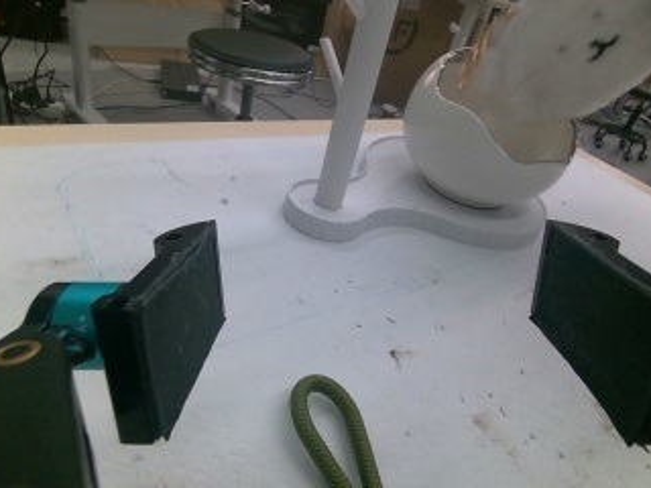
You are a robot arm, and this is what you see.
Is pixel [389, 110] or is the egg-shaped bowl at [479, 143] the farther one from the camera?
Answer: Pixel [389, 110]
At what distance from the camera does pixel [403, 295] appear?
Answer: 10.3 in
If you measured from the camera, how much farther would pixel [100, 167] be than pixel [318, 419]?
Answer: 4.5 in
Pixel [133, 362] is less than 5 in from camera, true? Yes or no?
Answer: Yes
